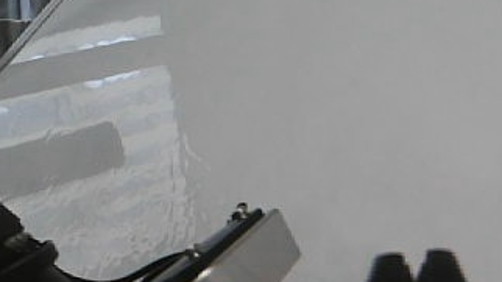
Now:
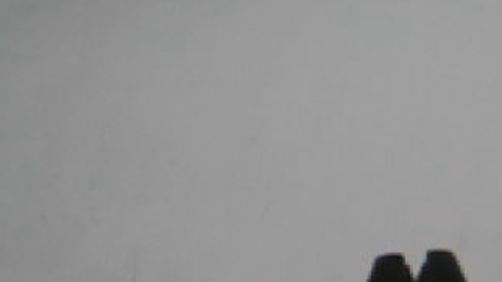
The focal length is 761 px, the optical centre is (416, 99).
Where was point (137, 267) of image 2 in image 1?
out of view
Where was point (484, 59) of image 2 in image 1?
out of view
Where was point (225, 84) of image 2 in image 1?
[490, 75]
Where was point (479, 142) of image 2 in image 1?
out of view
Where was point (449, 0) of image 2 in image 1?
out of view
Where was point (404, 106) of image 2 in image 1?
out of view
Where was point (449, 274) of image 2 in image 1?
on the gripper
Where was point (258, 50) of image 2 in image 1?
out of view
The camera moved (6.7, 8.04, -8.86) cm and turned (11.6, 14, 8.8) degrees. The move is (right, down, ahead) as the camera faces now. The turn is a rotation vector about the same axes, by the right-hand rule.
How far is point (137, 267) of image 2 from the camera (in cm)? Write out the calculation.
Match in image 1: out of view, so can't triangulate
Depth ≈ 42.7 cm
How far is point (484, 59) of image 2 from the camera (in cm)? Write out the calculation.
Match in image 1: out of view, so can't triangulate
Depth ≈ 38.2 cm
